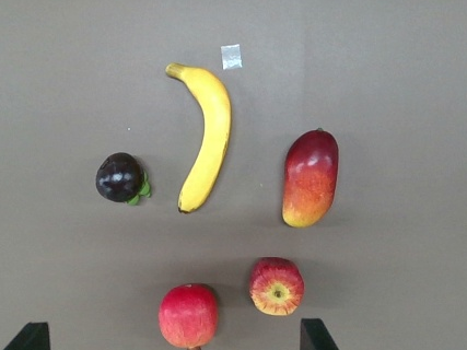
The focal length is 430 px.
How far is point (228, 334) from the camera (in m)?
0.58
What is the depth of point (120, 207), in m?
0.57
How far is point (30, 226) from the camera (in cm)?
58.9
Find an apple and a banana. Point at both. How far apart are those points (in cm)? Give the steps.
Apple: at (275, 279), depth ≈ 50.0 cm
Banana: at (207, 89), depth ≈ 51.5 cm
Gap in the image plane ≈ 24.1 cm
Depth gap = 51.5 - 50.0 = 1.5 cm
Total distance = √(gap in the image plane² + depth gap²) = √(24.1² + 1.5²) = 24.1 cm
